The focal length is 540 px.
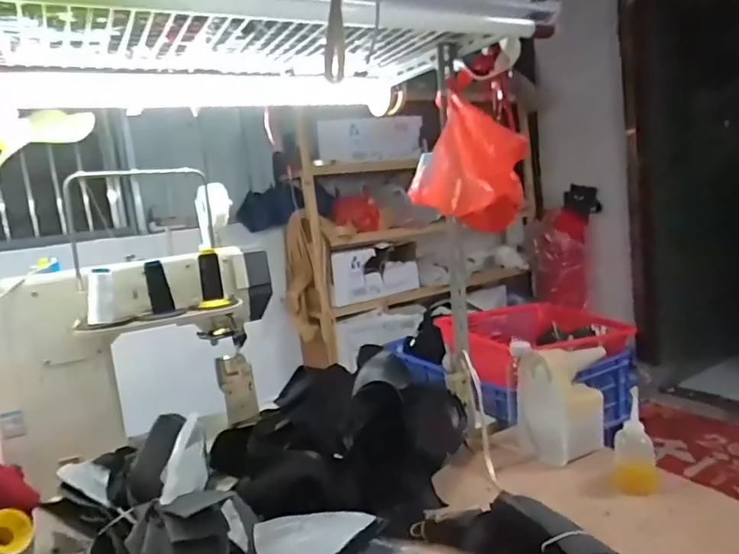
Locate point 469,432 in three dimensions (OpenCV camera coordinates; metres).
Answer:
(0.200, 0.310, 1.075)

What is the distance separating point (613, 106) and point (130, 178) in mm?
2170

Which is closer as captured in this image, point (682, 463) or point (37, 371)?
point (37, 371)

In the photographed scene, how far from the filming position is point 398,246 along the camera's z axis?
2483mm

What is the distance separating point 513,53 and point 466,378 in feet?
1.951

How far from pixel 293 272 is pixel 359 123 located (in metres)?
0.723

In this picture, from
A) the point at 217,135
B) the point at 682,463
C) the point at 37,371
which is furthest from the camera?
the point at 217,135

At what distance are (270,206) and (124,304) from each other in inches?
59.46

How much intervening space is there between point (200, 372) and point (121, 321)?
0.621m

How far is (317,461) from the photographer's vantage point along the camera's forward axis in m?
0.861

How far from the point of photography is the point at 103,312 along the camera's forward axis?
94.9 cm

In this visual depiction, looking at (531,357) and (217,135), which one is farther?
(217,135)

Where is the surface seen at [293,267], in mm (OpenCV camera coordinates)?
(-336, -42, 2382)

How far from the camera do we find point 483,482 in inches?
37.58

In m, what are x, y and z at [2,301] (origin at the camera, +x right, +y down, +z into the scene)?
(-0.632, 0.041, 0.928)

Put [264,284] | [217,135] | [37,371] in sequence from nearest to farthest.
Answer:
[37,371], [264,284], [217,135]

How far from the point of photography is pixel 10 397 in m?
0.941

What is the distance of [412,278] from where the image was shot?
2567mm

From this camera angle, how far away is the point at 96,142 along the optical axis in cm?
212.4

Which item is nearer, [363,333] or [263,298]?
[263,298]

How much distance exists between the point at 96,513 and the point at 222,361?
491mm

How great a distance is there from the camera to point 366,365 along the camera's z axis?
1051mm

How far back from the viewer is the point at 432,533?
79.8 centimetres
